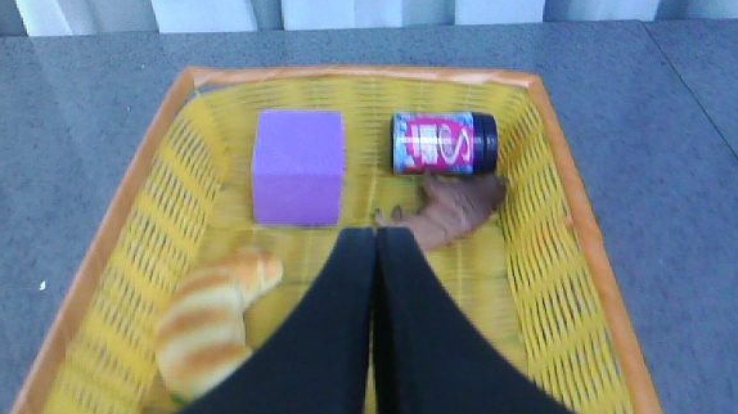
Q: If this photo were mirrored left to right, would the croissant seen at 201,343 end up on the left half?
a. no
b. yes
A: a. no
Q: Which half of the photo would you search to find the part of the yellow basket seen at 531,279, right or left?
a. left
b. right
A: b. right
